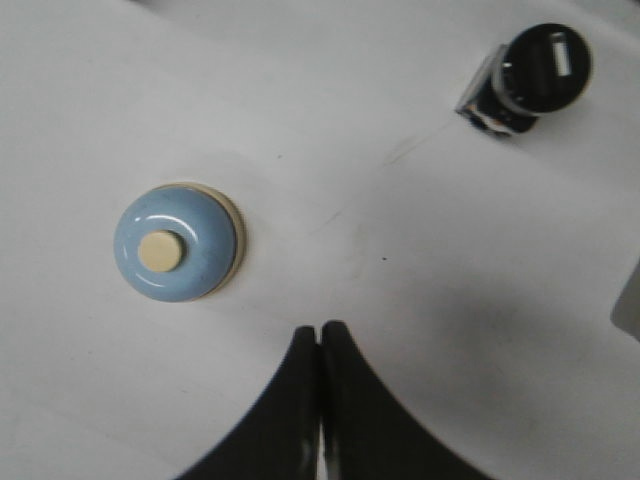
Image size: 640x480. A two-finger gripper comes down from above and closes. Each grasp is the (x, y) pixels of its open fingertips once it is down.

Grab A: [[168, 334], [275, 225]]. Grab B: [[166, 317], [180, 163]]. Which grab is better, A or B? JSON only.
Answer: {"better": "B", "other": "slips"}

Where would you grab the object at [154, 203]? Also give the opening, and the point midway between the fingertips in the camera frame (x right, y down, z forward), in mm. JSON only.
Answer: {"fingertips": [[157, 167], [212, 312]], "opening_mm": 80, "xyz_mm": [-69, 7, 258]}

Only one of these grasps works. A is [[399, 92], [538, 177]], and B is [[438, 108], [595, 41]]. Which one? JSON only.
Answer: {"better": "B", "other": "misses"}

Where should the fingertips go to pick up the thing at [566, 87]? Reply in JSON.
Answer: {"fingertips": [[488, 25], [545, 143]]}

